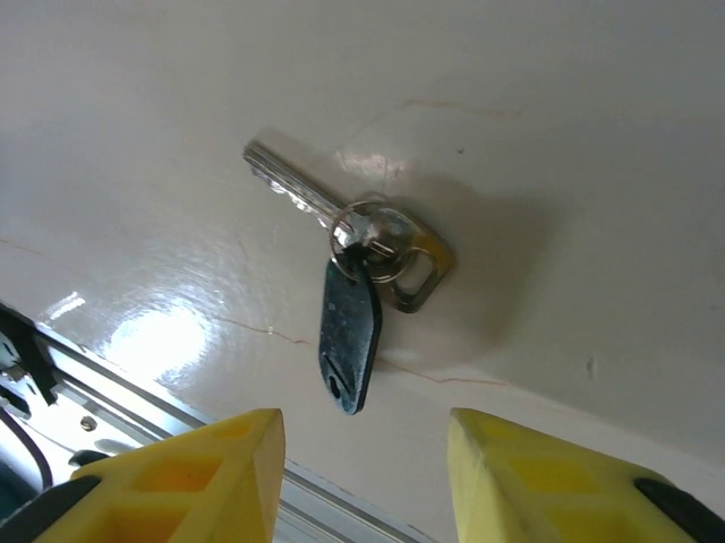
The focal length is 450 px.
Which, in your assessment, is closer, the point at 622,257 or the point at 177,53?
the point at 622,257

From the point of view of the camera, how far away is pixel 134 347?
0.189m

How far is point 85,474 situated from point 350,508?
0.424ft

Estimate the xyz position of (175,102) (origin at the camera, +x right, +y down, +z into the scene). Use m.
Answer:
(-0.044, -0.040, 0.104)

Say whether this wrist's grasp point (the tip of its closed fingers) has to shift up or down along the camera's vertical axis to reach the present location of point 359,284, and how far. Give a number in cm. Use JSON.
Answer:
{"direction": "up", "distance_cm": 3.1}

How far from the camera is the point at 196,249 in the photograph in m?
0.130

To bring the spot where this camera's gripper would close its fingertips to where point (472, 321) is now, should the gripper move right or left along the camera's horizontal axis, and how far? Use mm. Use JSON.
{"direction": "right", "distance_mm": 23}

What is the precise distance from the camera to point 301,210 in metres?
0.103

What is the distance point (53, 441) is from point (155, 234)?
1.015 feet

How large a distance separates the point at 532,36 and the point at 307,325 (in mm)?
87

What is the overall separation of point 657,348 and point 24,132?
7.23 inches

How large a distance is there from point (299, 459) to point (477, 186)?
0.133 m

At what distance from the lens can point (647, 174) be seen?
66mm

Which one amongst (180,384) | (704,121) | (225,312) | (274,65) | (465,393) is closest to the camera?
(704,121)

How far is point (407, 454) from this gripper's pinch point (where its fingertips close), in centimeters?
4.7

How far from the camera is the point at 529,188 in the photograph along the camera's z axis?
76mm

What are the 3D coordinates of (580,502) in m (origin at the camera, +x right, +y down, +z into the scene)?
(0.029, 0.031, 0.058)

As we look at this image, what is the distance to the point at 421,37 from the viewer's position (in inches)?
2.80

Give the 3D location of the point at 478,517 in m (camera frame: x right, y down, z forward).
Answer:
(0.019, 0.040, 0.071)

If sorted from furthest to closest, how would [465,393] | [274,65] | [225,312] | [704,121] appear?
[225,312], [465,393], [274,65], [704,121]

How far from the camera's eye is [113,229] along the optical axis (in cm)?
14.7

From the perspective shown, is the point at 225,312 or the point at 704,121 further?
the point at 225,312

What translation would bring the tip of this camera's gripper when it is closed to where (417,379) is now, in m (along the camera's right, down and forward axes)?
(0.013, -0.006, 0.020)

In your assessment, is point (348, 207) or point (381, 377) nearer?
point (348, 207)

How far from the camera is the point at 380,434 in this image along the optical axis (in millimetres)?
135

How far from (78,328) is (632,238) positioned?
225 millimetres

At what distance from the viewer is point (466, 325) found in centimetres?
9.7
